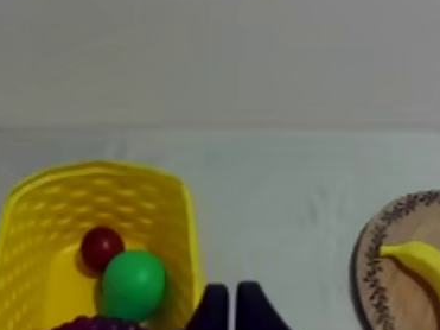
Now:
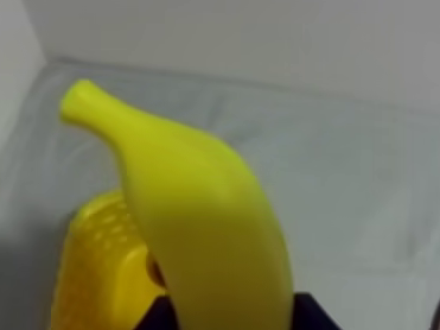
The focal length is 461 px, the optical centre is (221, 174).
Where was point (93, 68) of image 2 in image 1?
[15, 134]
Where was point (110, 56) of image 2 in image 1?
[30, 121]
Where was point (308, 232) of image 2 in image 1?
[214, 222]
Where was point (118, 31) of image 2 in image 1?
[35, 93]
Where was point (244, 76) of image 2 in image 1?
[143, 124]
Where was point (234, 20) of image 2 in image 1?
[128, 69]
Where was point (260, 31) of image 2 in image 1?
[150, 76]
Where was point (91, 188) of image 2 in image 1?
hidden
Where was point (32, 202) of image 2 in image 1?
out of view
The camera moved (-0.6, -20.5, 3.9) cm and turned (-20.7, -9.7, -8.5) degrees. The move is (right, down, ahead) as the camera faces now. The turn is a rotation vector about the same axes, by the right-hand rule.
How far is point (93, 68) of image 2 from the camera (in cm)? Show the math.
Same point in image 1: (15, 134)
Lens distortion: too large to triangulate
Estimated depth ≈ 62.6 cm
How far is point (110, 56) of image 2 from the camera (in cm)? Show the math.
Same point in image 1: (30, 121)
Lens distortion: too large to triangulate
Estimated depth ≈ 61.2 cm
